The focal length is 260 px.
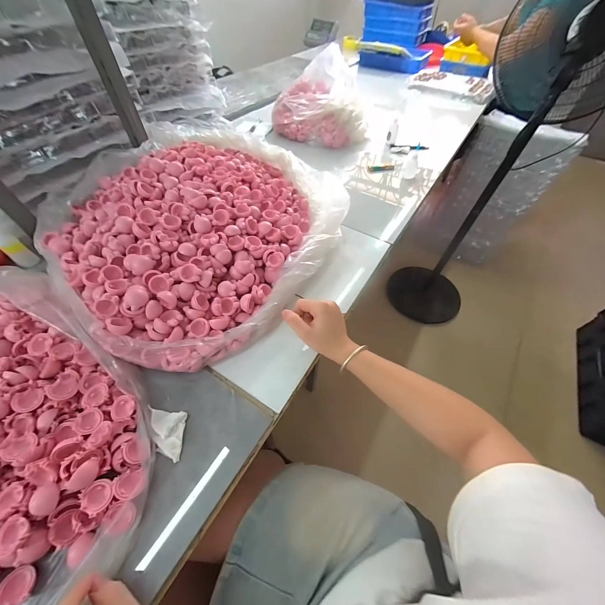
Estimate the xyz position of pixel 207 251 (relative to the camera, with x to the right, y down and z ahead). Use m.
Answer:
(-0.158, -0.085, 0.434)

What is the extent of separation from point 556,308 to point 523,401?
491mm

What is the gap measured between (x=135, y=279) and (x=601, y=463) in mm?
1663

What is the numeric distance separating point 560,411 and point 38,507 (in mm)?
1638

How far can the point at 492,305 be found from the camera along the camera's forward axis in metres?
1.337

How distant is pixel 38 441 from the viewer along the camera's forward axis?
29.9 cm

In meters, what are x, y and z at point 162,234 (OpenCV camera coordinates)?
(-0.225, -0.110, 0.417)

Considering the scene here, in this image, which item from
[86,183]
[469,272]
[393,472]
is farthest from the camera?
[469,272]

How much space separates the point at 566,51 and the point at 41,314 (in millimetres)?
1356

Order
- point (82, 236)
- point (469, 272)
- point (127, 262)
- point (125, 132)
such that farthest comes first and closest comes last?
point (469, 272) → point (125, 132) → point (82, 236) → point (127, 262)

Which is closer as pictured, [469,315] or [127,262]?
[127,262]

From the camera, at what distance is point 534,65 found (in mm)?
806

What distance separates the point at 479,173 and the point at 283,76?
1103 millimetres

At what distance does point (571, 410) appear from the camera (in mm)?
1097

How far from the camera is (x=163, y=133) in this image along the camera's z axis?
60.7 cm

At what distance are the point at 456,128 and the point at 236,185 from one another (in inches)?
65.48

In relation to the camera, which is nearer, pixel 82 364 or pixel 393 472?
pixel 82 364

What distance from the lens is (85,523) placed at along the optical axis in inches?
10.50

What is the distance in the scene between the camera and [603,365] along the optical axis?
106.7 centimetres

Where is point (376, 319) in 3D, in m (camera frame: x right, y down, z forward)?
(0.391, 0.091, 1.374)

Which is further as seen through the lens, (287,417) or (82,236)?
(287,417)

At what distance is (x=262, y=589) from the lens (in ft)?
1.105

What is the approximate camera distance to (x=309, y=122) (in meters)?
0.851
